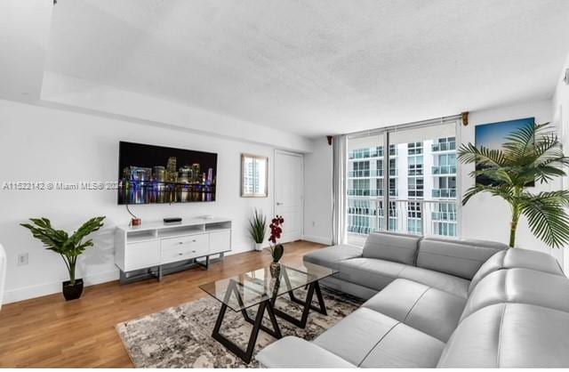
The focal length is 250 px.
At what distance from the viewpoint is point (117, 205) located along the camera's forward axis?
3.44 metres

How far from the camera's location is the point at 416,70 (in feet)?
8.48

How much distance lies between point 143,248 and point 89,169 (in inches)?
49.0

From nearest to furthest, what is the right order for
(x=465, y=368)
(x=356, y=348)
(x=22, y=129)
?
(x=465, y=368) < (x=356, y=348) < (x=22, y=129)

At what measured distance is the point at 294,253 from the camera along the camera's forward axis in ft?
16.1

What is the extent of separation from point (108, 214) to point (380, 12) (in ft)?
12.6

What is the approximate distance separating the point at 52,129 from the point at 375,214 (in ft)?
18.0

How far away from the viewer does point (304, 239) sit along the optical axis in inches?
243

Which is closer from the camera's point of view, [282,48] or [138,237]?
[282,48]

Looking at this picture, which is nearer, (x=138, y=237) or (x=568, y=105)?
(x=568, y=105)

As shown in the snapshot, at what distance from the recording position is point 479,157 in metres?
2.80

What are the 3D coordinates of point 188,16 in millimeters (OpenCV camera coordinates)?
(-703, -1246, 1826)

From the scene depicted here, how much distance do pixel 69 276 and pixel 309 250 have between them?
12.4 ft

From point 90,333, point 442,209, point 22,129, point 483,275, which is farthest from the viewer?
point 442,209

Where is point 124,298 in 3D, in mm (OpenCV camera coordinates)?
(-1824, 1278, 2820)

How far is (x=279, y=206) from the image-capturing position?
18.6ft

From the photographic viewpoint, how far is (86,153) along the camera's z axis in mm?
3199

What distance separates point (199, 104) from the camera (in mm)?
3701

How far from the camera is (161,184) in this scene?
375 centimetres

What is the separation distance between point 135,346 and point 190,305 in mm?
724

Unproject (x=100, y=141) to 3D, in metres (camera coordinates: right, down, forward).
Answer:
(-2.45, -0.60, 3.30)

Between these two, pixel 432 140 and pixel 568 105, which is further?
pixel 432 140

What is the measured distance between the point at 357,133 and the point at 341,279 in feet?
11.7
